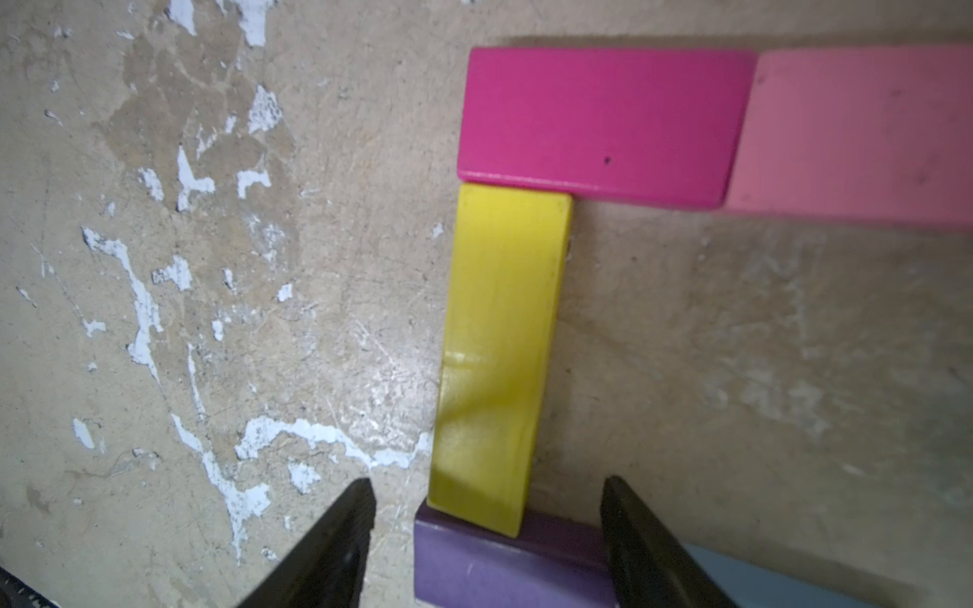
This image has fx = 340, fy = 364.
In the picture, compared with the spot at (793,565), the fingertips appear higher.
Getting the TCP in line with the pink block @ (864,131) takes 0.071m to the right and 0.086m up.
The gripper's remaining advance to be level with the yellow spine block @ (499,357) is 0.013m.
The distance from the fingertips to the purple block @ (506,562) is 0.021m.
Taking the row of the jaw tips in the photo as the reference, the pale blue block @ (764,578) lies below it.
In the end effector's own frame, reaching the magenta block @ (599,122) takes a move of 0.025m to the right, 0.087m up and 0.022m forward.
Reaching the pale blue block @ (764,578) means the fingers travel 0.074m to the right, 0.014m down and 0.011m back.
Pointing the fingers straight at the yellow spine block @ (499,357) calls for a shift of 0.003m to the right and 0.035m up.
